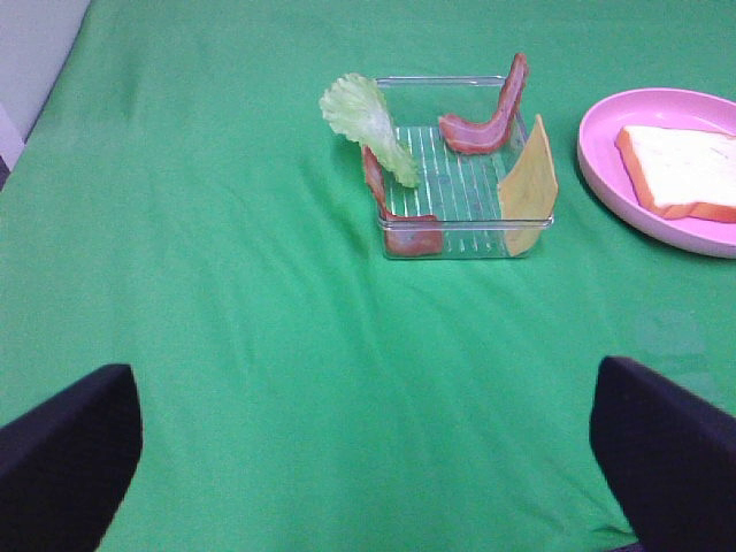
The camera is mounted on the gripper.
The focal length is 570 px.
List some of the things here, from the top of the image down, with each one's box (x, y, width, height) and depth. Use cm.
1. red bacon strip: [439, 53, 90, 101]; 54.4 cm
2. green lettuce leaf: [319, 72, 100, 115]; 48.8 cm
3. clear plastic basket: [377, 76, 176, 183]; 51.1 cm
4. pink plate: [577, 87, 159, 171]; 52.9 cm
5. yellow cheese slice: [498, 114, 61, 142]; 46.1 cm
6. bread slice: [615, 125, 121, 97]; 48.7 cm
7. red bacon strip: [362, 146, 81, 110]; 44.3 cm

